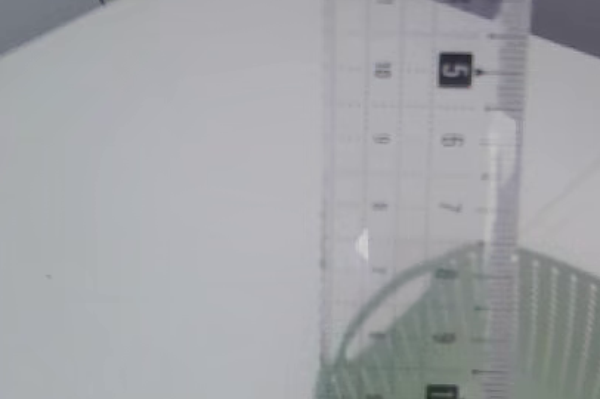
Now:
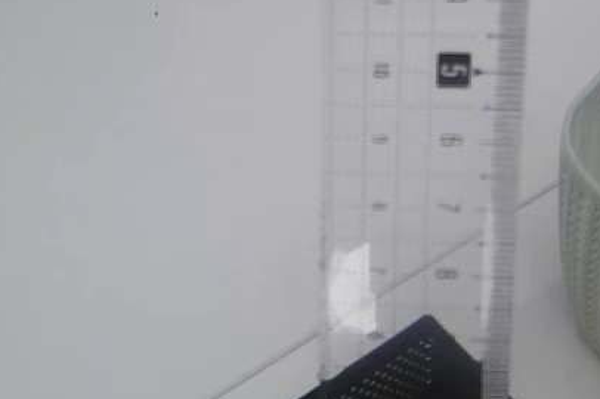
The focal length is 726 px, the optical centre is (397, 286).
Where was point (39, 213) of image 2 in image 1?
out of view
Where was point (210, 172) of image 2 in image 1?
out of view
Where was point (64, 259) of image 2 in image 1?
out of view
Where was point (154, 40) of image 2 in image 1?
[50, 298]
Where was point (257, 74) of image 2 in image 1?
[134, 316]
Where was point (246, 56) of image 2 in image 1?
[124, 302]
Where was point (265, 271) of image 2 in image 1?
out of view
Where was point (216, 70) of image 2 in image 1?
[101, 318]
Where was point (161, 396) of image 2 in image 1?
out of view
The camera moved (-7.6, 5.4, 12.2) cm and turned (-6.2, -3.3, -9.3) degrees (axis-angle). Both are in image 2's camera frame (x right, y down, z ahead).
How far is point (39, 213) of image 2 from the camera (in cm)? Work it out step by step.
Same point in image 1: out of view, so can't triangulate
Depth by eye ≈ 34.4 cm
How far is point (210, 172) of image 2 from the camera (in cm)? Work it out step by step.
Same point in image 1: out of view, so can't triangulate
Depth by eye ≈ 35.6 cm
